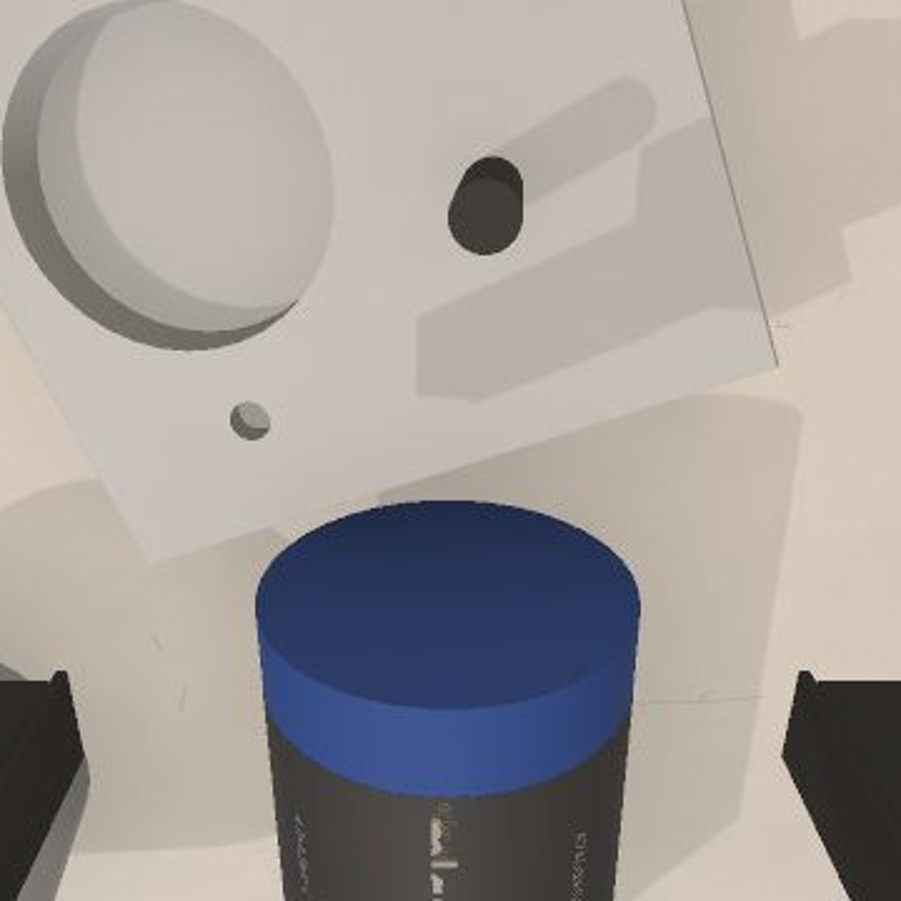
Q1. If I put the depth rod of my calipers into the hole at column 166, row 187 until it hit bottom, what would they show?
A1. ~1.1 cm

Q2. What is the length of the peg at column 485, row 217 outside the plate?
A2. ~2.4 cm

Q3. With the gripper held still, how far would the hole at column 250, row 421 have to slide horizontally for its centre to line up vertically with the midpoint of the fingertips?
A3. ~3.7 cm

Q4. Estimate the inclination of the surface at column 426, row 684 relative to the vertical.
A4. ~0 deg

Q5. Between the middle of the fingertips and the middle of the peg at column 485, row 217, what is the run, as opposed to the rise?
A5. ~4.9 cm

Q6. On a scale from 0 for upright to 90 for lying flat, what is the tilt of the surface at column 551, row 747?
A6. ~56 deg

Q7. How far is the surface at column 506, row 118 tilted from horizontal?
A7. ~0 deg

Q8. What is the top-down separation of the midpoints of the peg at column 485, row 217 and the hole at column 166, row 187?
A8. ~4.8 cm

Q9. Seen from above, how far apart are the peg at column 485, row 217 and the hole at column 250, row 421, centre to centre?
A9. ~5.3 cm

